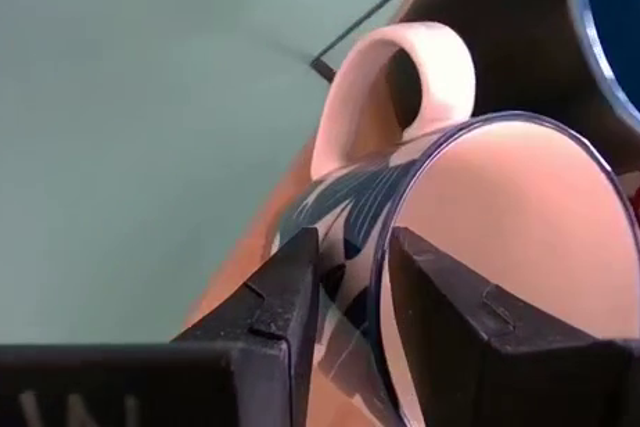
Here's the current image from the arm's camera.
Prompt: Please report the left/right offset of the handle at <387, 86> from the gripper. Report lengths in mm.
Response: 10 mm to the right

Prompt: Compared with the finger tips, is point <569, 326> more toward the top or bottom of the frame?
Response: bottom

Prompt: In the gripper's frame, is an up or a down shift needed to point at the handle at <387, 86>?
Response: up

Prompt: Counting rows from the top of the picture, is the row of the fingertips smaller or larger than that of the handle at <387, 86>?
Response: larger

